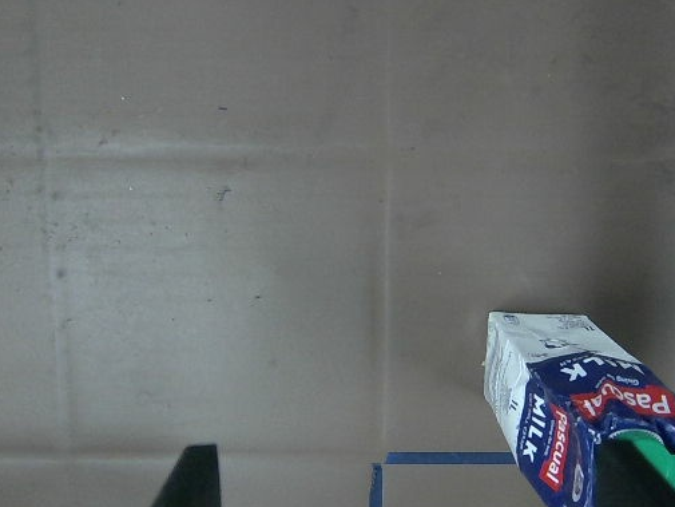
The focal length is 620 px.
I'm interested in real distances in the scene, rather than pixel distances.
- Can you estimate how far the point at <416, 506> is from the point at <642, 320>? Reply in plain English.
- 23cm
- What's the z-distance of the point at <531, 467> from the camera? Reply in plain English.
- 36cm from the camera.
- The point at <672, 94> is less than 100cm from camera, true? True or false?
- true
